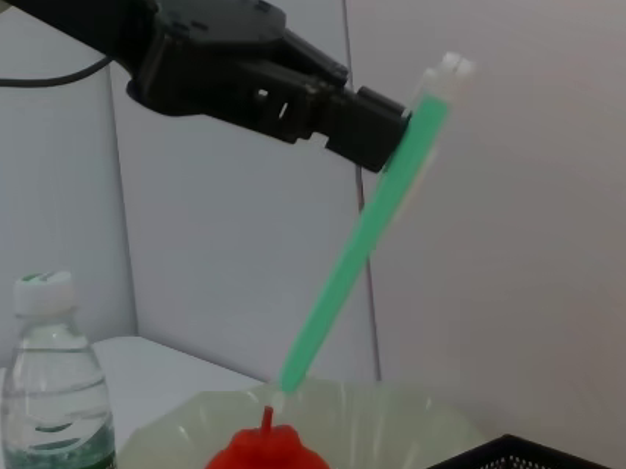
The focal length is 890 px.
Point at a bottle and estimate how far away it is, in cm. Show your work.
Pixel: (56, 403)
Edges: (4, 382), (105, 376)
Size in the image = √((105 − 4)² + (382 − 376)²) = 101 px
True size ≈ 5.4 cm
Depth = focal length × true size ÷ size in the image = 890 × 5.4 ÷ 101 = 47.6 cm
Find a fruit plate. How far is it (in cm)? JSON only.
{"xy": [409, 419], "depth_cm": 59.4}
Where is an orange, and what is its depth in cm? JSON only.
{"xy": [271, 459], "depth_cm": 49.2}
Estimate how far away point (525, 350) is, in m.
0.57
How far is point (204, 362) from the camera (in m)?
0.89
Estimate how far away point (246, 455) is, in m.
0.49
